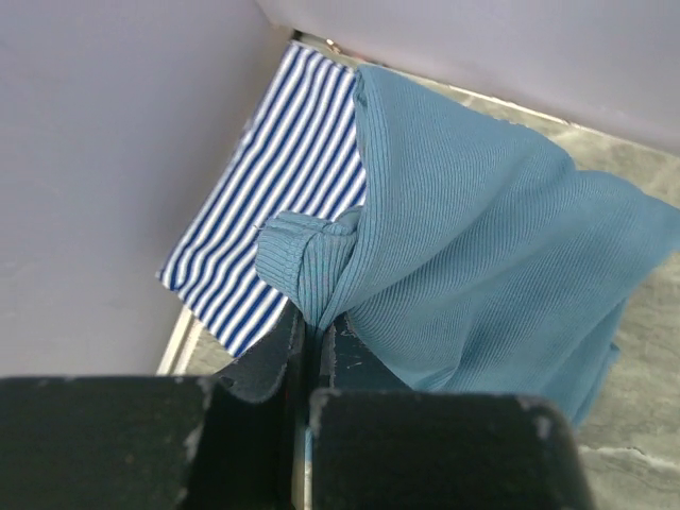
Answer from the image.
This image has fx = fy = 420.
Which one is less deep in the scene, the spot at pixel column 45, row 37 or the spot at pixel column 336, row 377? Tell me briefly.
The closer one is the spot at pixel column 336, row 377.
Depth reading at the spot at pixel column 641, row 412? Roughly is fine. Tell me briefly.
That's 225 millimetres.
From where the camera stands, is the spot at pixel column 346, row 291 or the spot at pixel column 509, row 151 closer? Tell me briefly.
Pretty sure it's the spot at pixel column 346, row 291.
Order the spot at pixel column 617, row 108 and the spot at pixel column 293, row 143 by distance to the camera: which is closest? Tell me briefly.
The spot at pixel column 617, row 108, by the look of it.
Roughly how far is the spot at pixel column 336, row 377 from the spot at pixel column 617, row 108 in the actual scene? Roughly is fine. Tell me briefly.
Looks like 226 millimetres.
